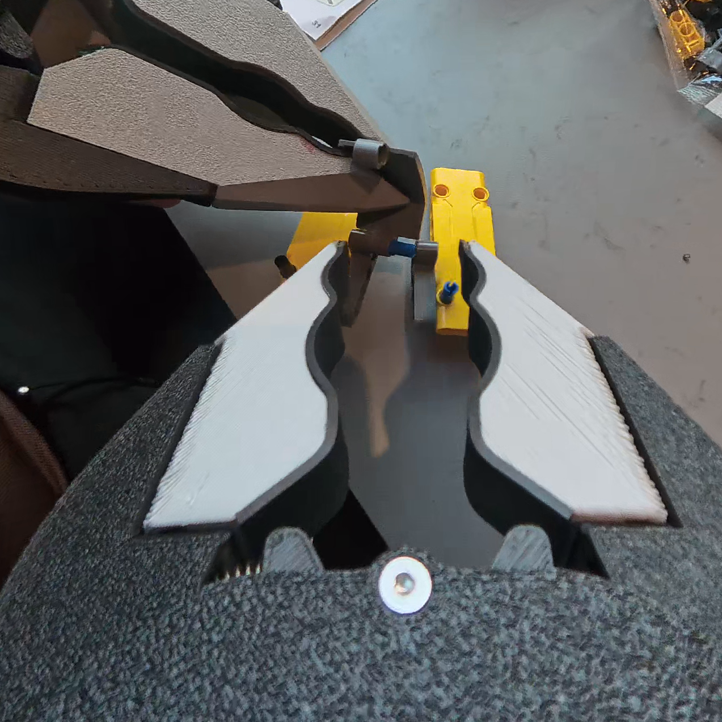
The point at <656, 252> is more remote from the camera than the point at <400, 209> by 2 cm.
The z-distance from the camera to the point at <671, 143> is 18 cm.
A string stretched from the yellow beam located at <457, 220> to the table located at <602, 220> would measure 7 cm.
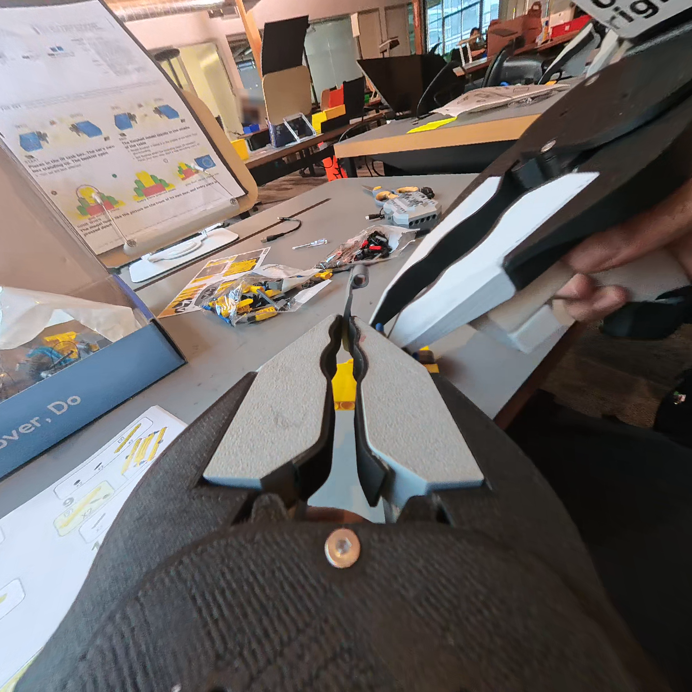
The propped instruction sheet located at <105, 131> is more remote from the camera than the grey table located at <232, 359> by 18 cm.
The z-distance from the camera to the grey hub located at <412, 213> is 39 cm.
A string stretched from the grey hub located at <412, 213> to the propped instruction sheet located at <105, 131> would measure 52 cm.
